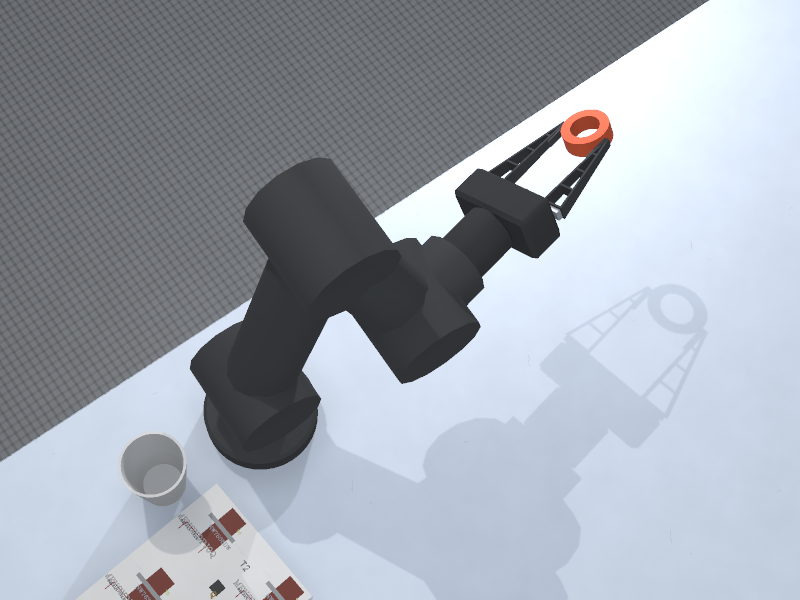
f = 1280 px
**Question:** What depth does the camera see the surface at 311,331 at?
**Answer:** 1.22 metres

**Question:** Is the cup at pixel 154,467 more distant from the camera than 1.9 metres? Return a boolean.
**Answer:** False

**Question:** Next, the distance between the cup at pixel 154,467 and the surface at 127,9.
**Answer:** 1.25 metres

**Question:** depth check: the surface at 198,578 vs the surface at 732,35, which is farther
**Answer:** The surface at 732,35

